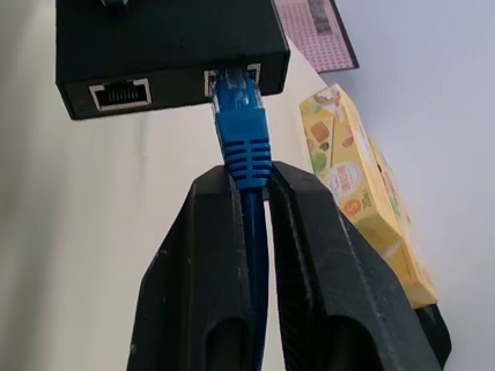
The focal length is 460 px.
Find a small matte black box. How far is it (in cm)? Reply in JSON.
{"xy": [202, 19], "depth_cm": 11.5}
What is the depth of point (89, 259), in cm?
21.3
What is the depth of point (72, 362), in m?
0.181
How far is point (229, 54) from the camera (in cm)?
11.3
